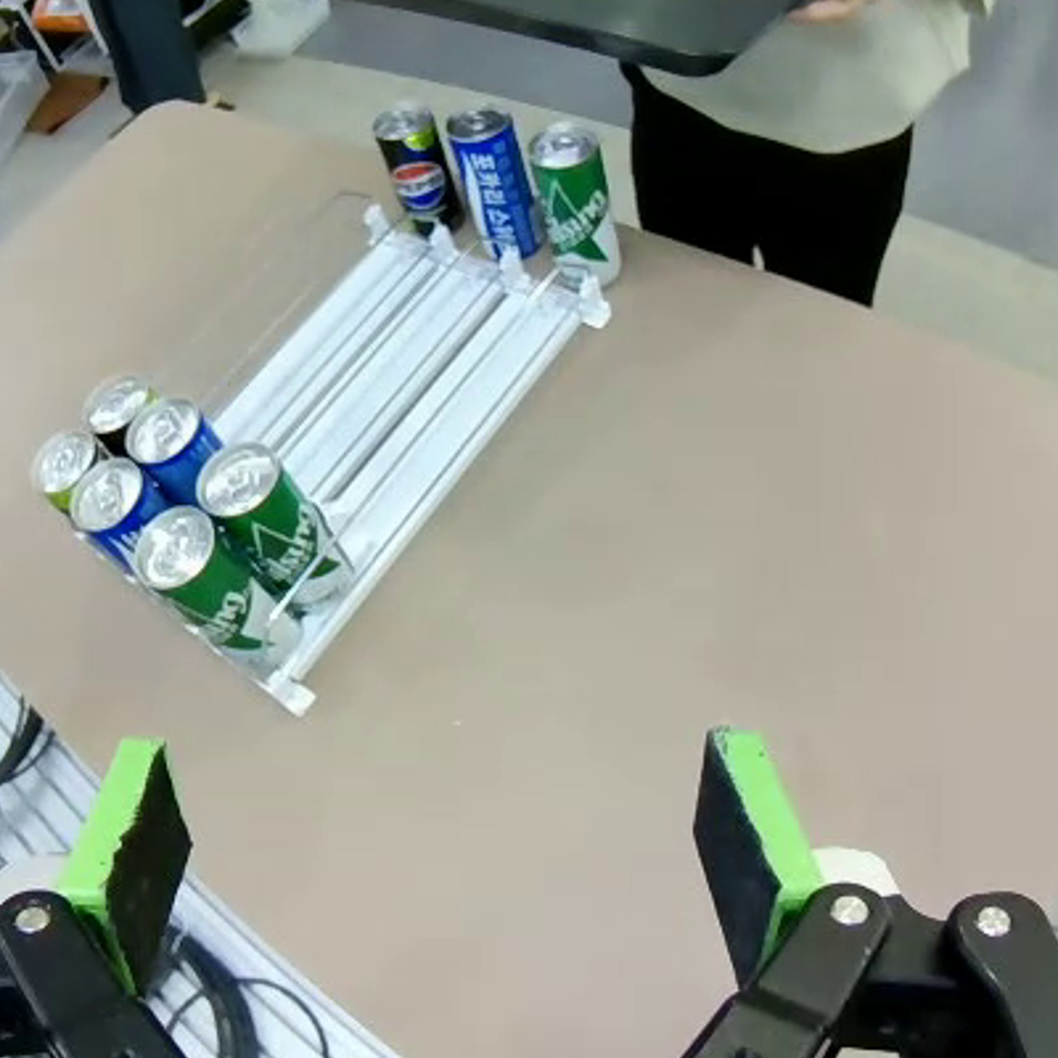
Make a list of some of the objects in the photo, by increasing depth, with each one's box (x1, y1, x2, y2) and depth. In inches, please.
1. green soda can: [132, 508, 302, 653]; 20.6 in
2. green soda can: [198, 444, 354, 606]; 21.9 in
3. blue soda can: [69, 458, 169, 574]; 22.1 in
4. blue soda can: [127, 399, 220, 508]; 22.8 in
5. green soda can: [32, 431, 106, 516]; 24.5 in
6. green soda can: [529, 122, 622, 286]; 25.7 in
7. blue soda can: [447, 108, 542, 259]; 27.4 in
8. black soda can: [373, 103, 466, 233]; 29.5 in

